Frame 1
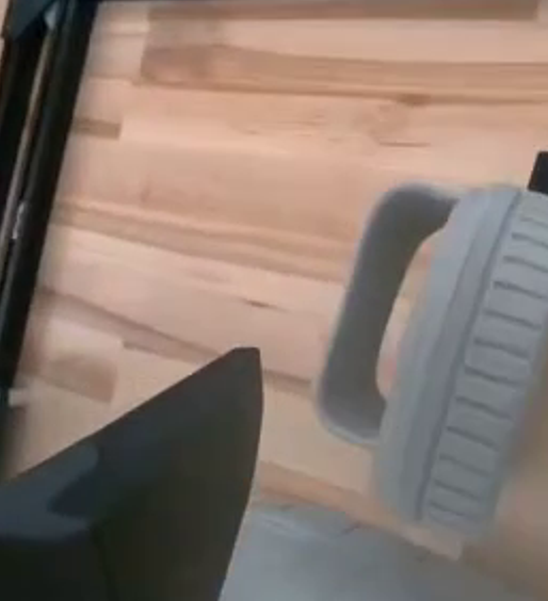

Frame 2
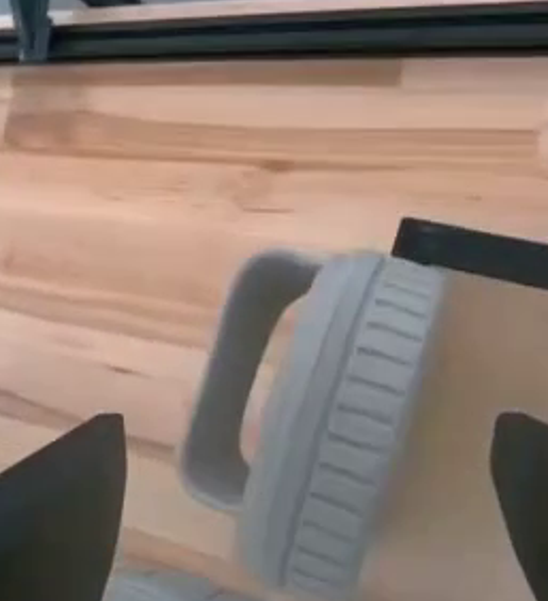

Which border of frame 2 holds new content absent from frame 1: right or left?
right
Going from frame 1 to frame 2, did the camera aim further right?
yes
